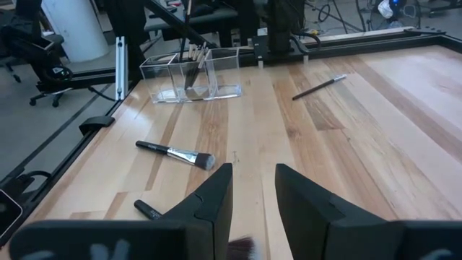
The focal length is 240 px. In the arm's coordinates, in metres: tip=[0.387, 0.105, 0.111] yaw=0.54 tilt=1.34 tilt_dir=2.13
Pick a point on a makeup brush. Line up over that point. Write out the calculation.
Makeup brush: pixel (203, 159)
Where the gripper would land: below the picture
Error right in the picture: about -0.058 m
Error up in the picture: about 0.147 m
Picture right, in the arm's axes = (cos(yaw), sin(yaw)) = (cos(0.54), sin(0.54)) = (0.858, 0.514)
Picture up, in the arm's axes = (-sin(yaw), cos(yaw)) = (-0.514, 0.858)
Move = error right * picture right + error up * picture up = -0.058 * (0.858, 0.514) + 0.147 * (-0.514, 0.858) = (-0.125, 0.096) m
New position = tip + move = (0.387, 0.105) + (-0.125, 0.096) = (0.262, 0.201) m
Length of the move = sqrt((-0.125)^2 + 0.096^2) = 0.158 m
Lined up already (within 0.02 m)? 0.158 >= 0.02, so no
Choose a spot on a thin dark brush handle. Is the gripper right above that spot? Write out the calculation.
Thin dark brush handle: pixel (157, 148)
Where the gripper would land: below the picture
Error right in the picture: about -0.127 m
Error up in the picture: about 0.182 m
Picture right, in the arm's axes = (cos(yaw), sin(yaw)) = (cos(0.54), sin(0.54)) = (0.858, 0.514)
Picture up, in the arm's axes = (-sin(yaw), cos(yaw)) = (-0.514, 0.858)
Move = error right * picture right + error up * picture up = -0.127 * (0.858, 0.514) + 0.182 * (-0.514, 0.858) = (-0.203, 0.091) m
New position = tip + move = (0.387, 0.105) + (-0.203, 0.091) = (0.184, 0.196) m
Length of the move = sqrt((-0.203)^2 + 0.091^2) = 0.222 m
Lined up (within 0.02 m)? 0.222 >= 0.02, so no
